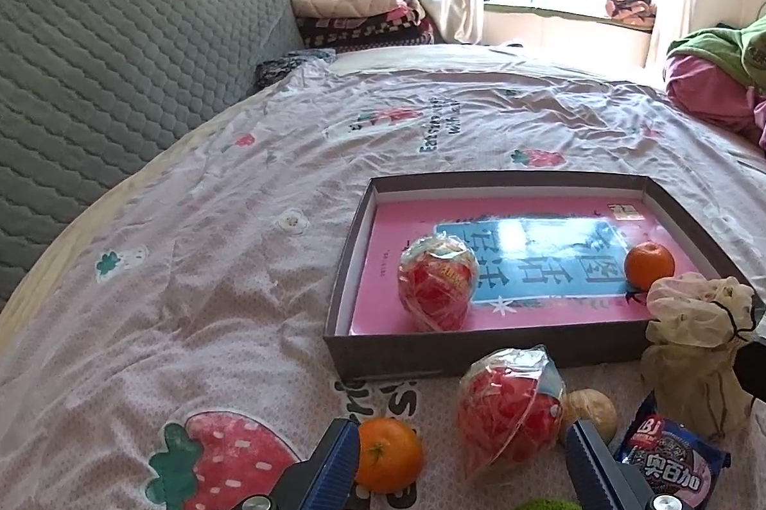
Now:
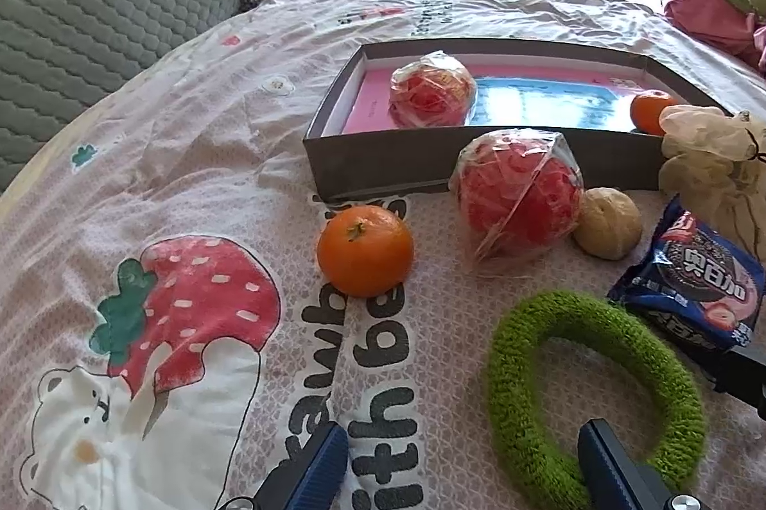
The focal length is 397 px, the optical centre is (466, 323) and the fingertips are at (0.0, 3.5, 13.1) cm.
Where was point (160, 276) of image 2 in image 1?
[206, 448]
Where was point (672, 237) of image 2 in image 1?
[639, 442]
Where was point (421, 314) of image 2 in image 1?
[430, 508]
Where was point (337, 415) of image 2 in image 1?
out of view
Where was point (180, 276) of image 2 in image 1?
[226, 455]
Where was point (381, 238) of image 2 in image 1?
[397, 457]
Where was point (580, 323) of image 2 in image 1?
out of view
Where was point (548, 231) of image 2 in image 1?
[532, 453]
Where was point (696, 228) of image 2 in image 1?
[661, 431]
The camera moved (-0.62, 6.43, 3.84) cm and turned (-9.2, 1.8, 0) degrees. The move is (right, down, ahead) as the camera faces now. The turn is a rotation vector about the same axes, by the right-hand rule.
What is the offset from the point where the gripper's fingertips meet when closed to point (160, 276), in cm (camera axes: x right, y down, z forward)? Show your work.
Match in image 1: (206, 448)
Lens distortion: too large to triangulate
Depth ≈ 15.0 cm
Right of the camera ≈ -14.9 cm
Down from the camera ≈ -2.3 cm
Offset = (right, down, depth) - fingertips = (-14.9, -2.3, 15.0) - (0.0, 3.5, 13.1) = (-14.9, -5.8, 1.9) cm
If I closed now, would that point be between the fingertips? no
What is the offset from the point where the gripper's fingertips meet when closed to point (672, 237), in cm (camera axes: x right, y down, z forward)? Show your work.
Match in image 1: (639, 442)
Lens distortion: too large to triangulate
Depth ≈ 14.5 cm
Right of the camera ≈ 8.5 cm
Down from the camera ≈ -3.5 cm
Offset = (right, down, depth) - fingertips = (8.5, -3.5, 14.5) - (0.0, 3.5, 13.1) = (8.5, -7.0, 1.4) cm
If I closed now, would that point be between the fingertips? no
